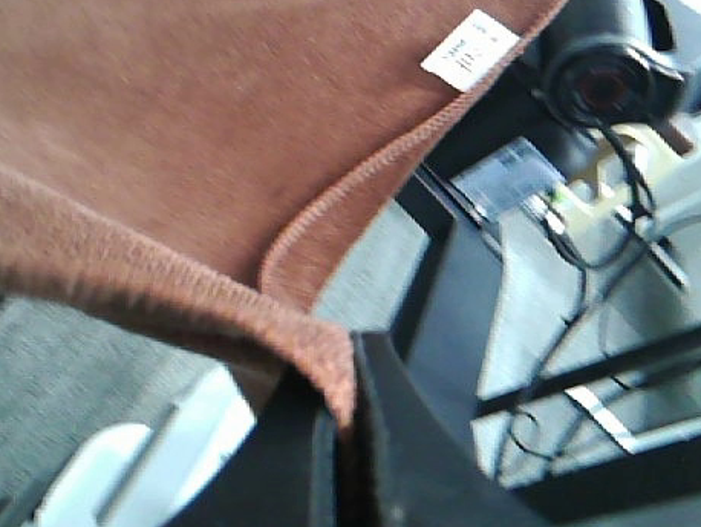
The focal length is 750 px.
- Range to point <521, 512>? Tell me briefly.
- Roughly 7.4 cm.
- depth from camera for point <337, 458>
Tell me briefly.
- Maybe 9.2 cm.
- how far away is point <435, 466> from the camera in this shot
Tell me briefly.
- Approximately 8.2 cm.
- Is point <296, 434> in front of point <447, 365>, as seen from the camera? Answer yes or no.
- Yes.
